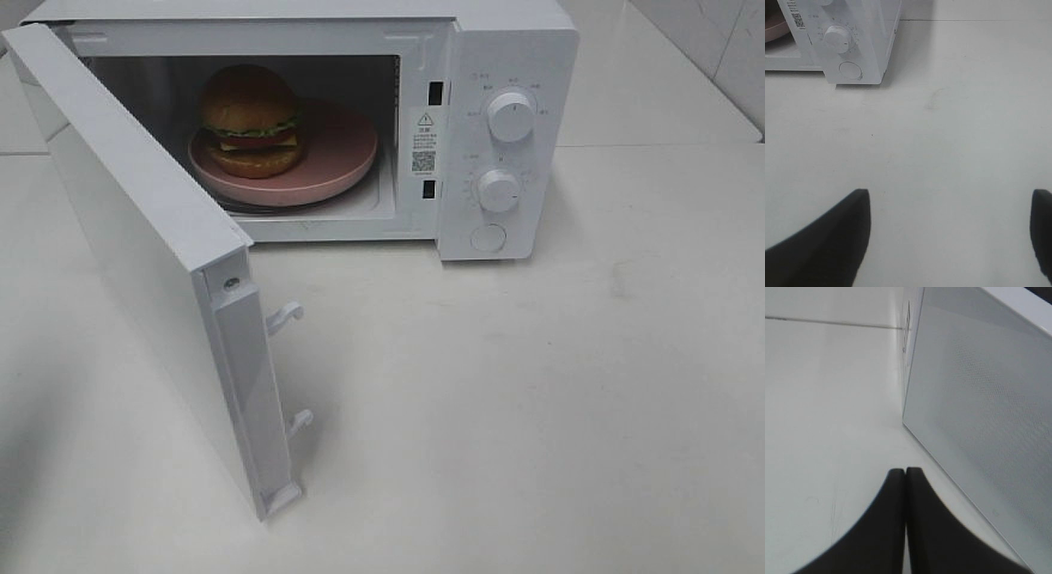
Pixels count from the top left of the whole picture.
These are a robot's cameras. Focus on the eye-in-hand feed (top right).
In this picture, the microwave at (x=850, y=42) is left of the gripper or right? left
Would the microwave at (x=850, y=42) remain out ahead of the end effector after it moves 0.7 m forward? nope
